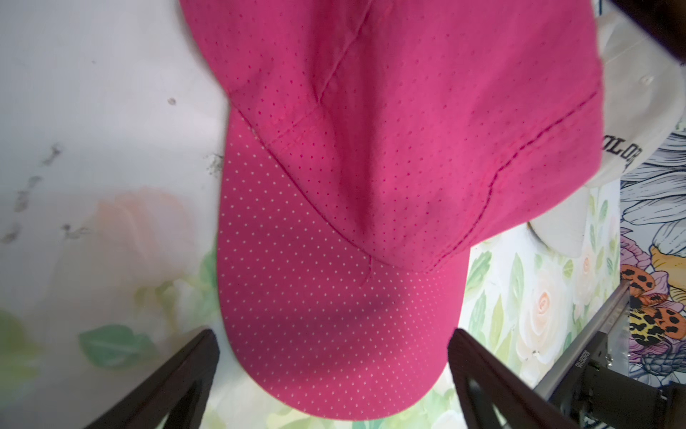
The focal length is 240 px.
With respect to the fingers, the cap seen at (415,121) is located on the right.
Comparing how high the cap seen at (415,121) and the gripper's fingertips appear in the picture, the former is higher.
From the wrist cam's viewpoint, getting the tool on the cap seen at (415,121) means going up.
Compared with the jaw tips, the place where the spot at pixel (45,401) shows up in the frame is lower.
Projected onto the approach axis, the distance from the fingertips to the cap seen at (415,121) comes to 0.9 in.
